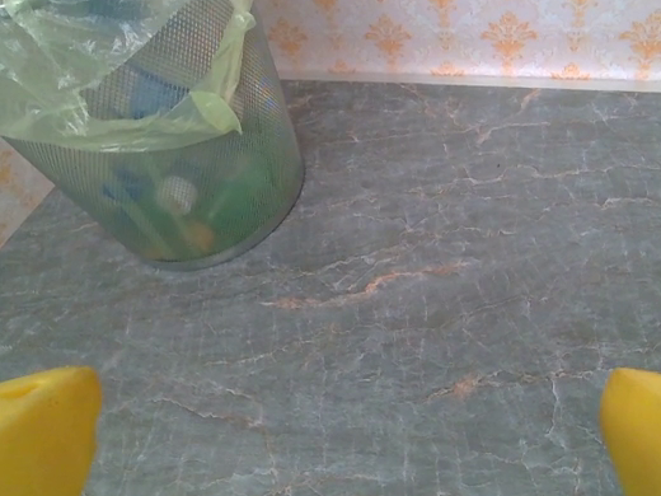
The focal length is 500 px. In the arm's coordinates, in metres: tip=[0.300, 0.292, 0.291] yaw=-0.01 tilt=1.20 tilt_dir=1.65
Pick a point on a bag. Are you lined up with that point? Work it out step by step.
Bag: pixel (130, 45)
Going straight down, the gripper lands: below the image
Gap right in the image: about -0.135 m
Gap up in the image: about 0.221 m
Image right, in the arm's axes = (cos(yaw), sin(yaw)) = (cos(-0.01), sin(-0.01)) = (1.000, -0.010)
Image up, in the arm's axes = (-sin(yaw), cos(yaw)) = (0.010, 1.000)
Move = gap right * image right + gap up * image up = -0.135 * (1.000, -0.010) + 0.221 * (0.010, 1.000) = (-0.133, 0.222) m
Target = tip + move = (0.300, 0.292) + (-0.133, 0.222) = (0.167, 0.514) m
Distance to move = sqrt((-0.133)^2 + 0.222^2) = 0.259 m
Lined up (within 0.02 m)? 0.259 >= 0.02, so no
